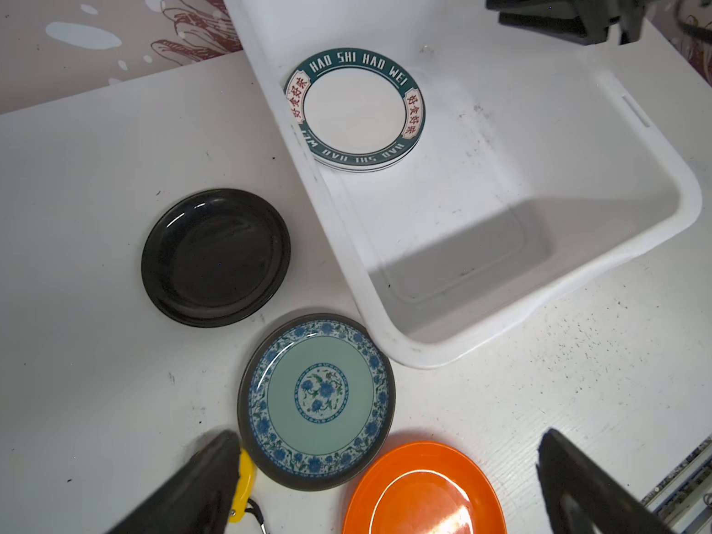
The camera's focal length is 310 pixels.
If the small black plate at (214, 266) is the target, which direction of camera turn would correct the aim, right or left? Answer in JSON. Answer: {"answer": "left"}
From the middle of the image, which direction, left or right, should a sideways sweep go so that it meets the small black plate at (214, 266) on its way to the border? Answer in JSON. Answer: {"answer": "left"}
